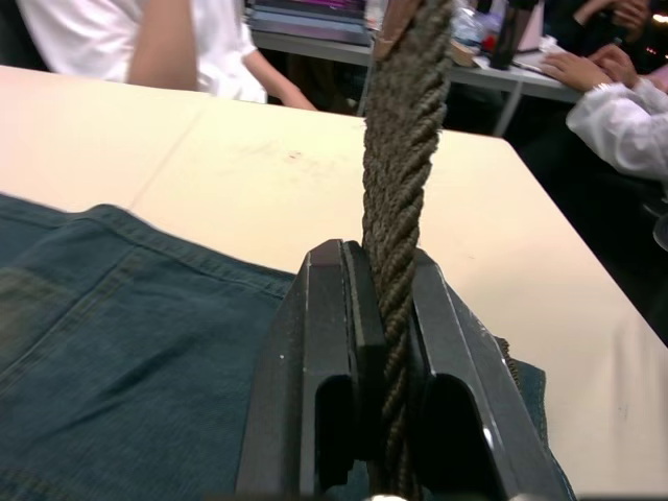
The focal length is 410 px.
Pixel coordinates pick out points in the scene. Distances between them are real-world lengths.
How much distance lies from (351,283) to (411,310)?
0.011 metres

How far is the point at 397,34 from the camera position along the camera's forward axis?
7.6cm

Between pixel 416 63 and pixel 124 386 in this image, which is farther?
pixel 124 386

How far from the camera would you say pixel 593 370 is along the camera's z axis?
0.285 meters

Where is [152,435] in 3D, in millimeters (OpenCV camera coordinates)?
(-84, 88, 193)

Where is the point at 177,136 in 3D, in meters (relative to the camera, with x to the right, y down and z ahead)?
(-0.173, -0.127, 0.465)

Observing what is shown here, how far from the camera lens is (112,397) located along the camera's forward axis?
20.4cm

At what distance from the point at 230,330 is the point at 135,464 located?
87 millimetres

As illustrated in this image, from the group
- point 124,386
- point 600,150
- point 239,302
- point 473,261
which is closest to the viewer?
point 124,386

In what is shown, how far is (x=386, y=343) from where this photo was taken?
62mm

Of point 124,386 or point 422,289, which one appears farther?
point 124,386

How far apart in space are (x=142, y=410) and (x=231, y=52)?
0.796 meters

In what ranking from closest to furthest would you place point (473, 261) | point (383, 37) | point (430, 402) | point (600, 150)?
point (430, 402) < point (383, 37) < point (473, 261) < point (600, 150)

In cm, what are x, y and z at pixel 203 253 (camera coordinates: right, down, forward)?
(-9.1, 0.3, 29.4)

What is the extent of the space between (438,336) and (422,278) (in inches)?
0.47

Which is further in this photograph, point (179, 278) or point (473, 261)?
point (473, 261)

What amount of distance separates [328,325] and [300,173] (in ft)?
1.291

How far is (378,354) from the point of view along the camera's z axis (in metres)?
0.060

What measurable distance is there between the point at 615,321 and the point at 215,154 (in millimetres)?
408

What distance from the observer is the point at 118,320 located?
240mm

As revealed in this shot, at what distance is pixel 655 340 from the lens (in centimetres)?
32.2

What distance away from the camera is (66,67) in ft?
2.288

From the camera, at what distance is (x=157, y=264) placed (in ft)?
0.909
